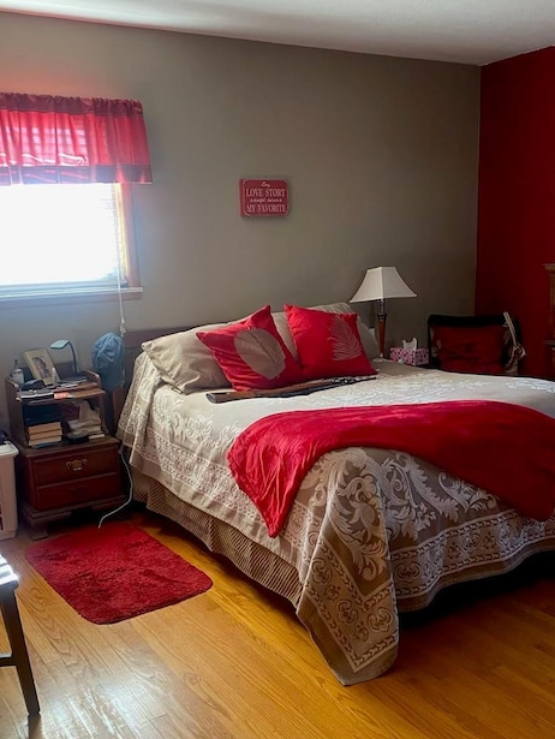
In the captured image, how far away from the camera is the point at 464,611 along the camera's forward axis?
2.70 meters

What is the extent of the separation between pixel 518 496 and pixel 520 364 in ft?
7.92

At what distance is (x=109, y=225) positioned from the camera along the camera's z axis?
402 cm

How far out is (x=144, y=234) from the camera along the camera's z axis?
409 centimetres

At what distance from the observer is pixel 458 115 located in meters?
5.06

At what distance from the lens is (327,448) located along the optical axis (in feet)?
8.07

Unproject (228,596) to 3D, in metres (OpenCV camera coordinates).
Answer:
(-0.19, 0.89, 2.89)

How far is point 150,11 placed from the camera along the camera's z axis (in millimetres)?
3700

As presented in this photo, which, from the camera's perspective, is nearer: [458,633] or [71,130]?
[458,633]

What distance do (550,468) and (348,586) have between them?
3.17ft

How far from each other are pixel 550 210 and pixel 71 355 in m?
3.03

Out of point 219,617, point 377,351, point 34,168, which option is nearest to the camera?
point 219,617

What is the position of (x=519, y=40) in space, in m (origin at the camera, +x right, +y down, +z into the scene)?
(1.39, -1.88, 4.40)

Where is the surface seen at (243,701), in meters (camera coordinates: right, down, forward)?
(-0.10, 1.01, 2.20)

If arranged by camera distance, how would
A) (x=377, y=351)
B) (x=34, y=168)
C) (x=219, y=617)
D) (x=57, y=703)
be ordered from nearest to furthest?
(x=57, y=703) < (x=219, y=617) < (x=34, y=168) < (x=377, y=351)

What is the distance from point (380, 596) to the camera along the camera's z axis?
7.54 feet

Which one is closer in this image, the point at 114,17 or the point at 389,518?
the point at 389,518

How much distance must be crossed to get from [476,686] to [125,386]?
248 centimetres

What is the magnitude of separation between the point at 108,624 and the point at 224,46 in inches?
122

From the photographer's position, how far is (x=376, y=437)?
8.19ft

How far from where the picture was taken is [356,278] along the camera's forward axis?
190 inches

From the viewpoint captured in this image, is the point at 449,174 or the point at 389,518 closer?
the point at 389,518

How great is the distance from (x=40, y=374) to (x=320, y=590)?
2.00m
